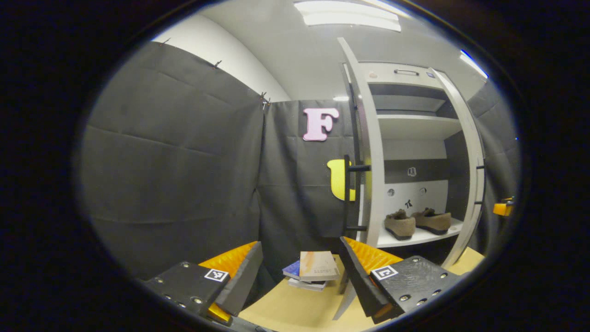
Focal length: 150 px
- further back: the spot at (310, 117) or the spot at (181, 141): The spot at (310, 117)
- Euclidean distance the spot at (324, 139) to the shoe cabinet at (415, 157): 696mm
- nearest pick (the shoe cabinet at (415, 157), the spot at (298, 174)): The shoe cabinet at (415, 157)
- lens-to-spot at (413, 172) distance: 549mm
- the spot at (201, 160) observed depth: 656mm
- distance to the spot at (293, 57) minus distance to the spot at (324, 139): 745mm
